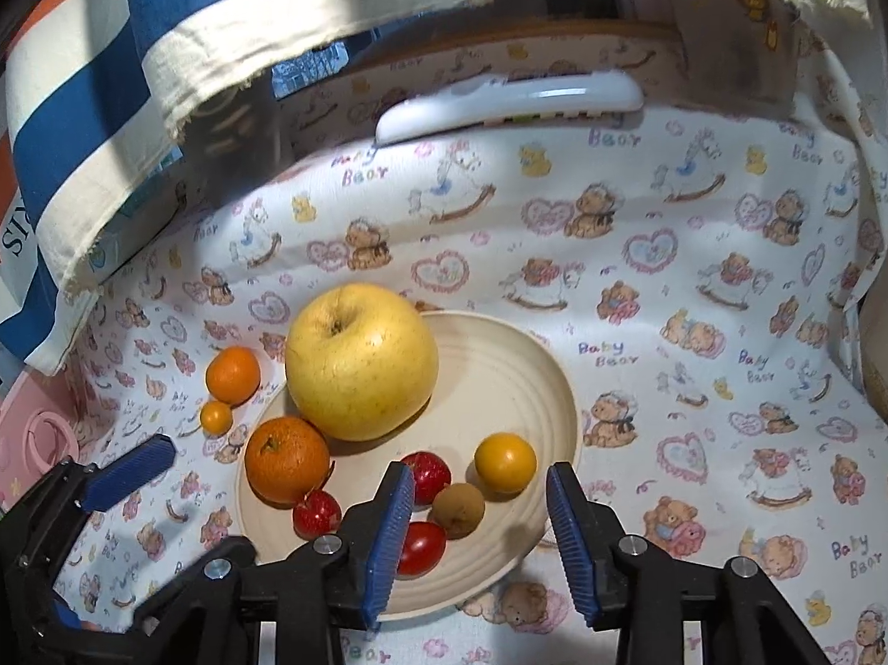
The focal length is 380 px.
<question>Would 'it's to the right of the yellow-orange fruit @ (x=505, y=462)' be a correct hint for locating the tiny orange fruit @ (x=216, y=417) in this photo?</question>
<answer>no</answer>
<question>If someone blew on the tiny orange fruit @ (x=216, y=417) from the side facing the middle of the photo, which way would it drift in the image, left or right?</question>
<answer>left</answer>
